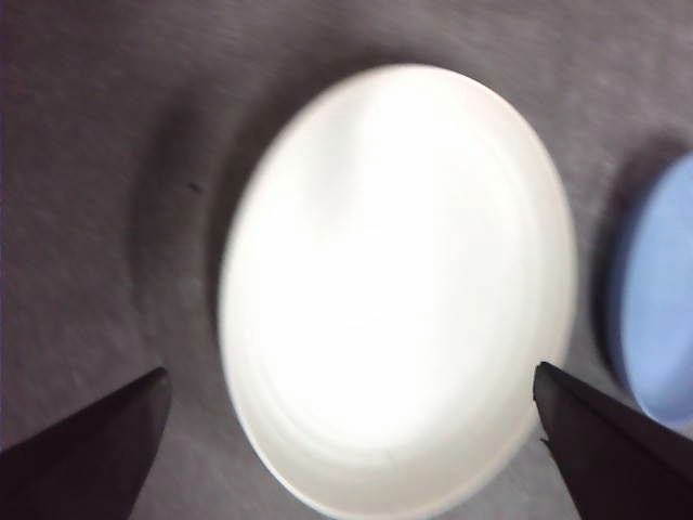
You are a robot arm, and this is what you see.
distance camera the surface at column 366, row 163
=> roughly 22.4 cm
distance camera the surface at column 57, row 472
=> roughly 8.2 cm
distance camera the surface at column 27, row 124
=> roughly 16.2 cm
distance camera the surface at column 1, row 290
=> roughly 16.2 cm
